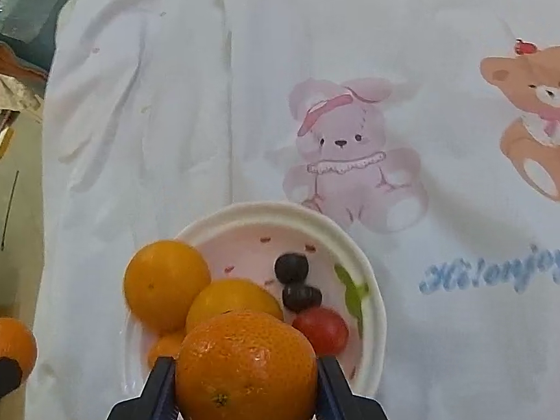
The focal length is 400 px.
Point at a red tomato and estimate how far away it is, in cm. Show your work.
Pixel: (321, 324)
Opposite edges: (307, 310), (342, 350)
Size in the image = √((342 - 307)² + (350 - 310)²) = 53 px
Actual size ≈ 3.2 cm
Depth = focal length × actual size / size in the image = 400 × 3.2 / 53 = 24.2 cm
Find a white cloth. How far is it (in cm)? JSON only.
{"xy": [184, 13], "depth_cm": 44.2}
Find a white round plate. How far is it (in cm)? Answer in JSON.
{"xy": [242, 239], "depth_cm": 30.0}
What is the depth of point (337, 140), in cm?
28.4
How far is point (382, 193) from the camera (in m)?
0.26
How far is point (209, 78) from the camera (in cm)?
37.1
